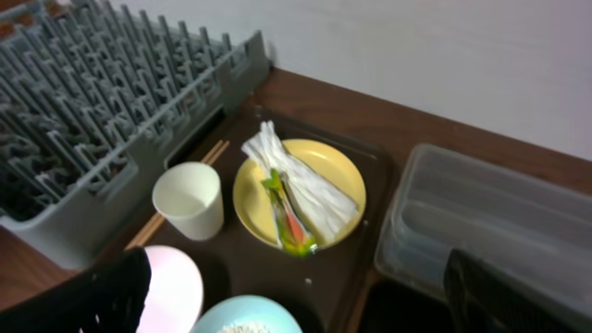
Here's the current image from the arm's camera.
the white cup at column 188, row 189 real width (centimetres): 9.5
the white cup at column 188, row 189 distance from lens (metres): 0.386
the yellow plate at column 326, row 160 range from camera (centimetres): 47.2
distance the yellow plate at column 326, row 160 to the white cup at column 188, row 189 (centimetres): 20.9
